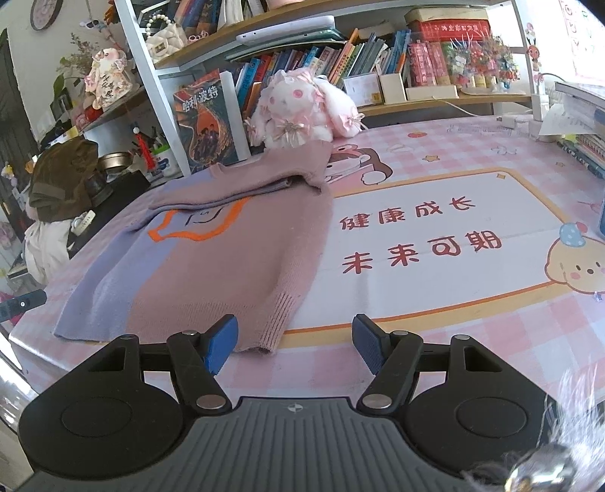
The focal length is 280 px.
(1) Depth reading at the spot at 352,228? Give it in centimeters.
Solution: Approx. 26.0 centimetres.
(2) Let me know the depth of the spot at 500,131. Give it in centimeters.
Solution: Approx. 36.9 centimetres.
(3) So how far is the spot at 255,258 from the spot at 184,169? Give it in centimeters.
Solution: Approx. 56.5 centimetres.
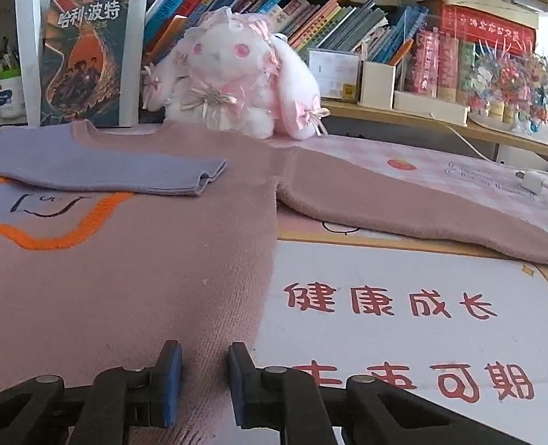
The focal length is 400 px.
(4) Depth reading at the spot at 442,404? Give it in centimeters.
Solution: Approx. 15.6 centimetres.
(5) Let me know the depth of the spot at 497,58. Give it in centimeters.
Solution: Approx. 55.2 centimetres.
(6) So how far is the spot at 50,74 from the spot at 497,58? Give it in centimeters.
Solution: Approx. 72.4 centimetres.
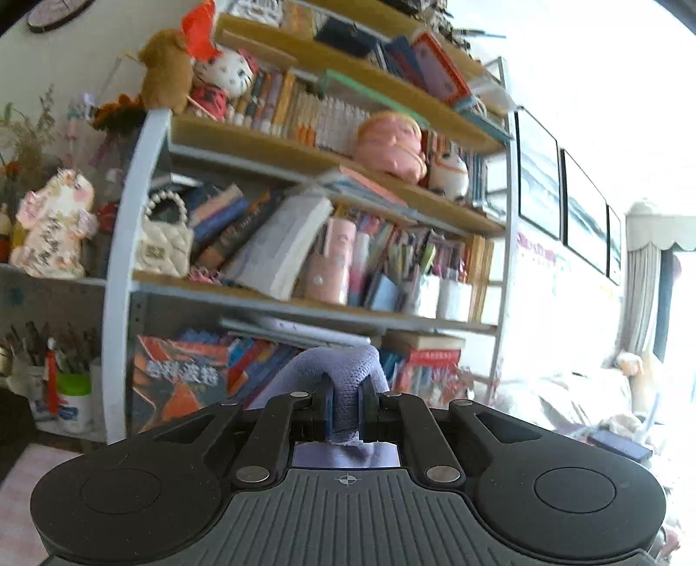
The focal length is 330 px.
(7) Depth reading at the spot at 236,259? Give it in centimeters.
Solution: Approx. 58.1 centimetres.
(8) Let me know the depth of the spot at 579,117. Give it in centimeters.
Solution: Approx. 162.1 centimetres.
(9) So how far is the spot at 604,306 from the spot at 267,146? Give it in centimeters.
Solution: Approx. 277.7 centimetres.
